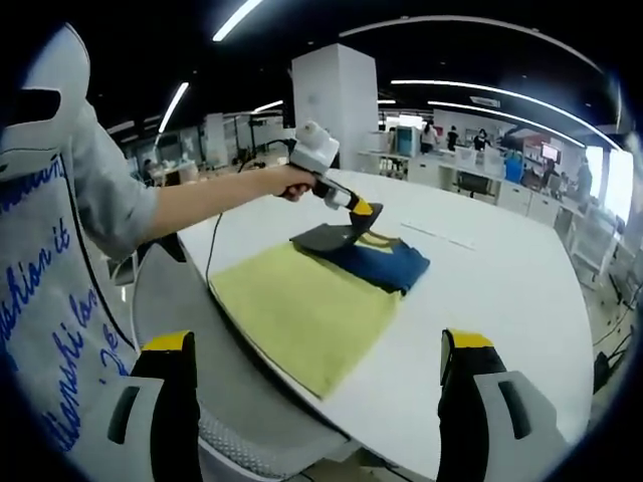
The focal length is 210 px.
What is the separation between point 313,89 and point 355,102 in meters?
0.690

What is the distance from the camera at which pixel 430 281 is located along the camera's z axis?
41.0 centimetres

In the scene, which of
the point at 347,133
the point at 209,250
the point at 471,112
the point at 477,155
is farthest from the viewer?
the point at 471,112

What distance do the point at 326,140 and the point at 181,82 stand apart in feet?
15.579

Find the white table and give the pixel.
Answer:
(522, 291)

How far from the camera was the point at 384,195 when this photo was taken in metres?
0.943

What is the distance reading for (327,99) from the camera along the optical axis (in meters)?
2.680

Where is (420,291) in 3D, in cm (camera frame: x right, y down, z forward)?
(20.9, 10.3, 38.8)

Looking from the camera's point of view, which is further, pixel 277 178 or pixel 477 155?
pixel 477 155

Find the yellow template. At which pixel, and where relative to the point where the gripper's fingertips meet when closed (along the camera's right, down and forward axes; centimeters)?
(306, 306), offset (-3.1, 6.5, 24.9)

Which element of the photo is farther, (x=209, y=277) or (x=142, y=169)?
(x=142, y=169)

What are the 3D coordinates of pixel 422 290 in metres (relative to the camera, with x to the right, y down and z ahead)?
(0.214, 0.102, 0.389)

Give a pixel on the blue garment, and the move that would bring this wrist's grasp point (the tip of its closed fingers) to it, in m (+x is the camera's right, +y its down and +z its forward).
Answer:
(387, 262), offset (0.150, -0.005, 0.345)

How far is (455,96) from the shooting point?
436.9cm

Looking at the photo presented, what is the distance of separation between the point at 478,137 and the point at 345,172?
17.983 ft

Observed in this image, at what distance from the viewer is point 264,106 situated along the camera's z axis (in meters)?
5.575

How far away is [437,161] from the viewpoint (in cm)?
217.7

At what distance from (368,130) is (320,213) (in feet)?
9.895

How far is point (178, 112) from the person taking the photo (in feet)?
14.444

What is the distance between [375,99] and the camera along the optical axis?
2.983m
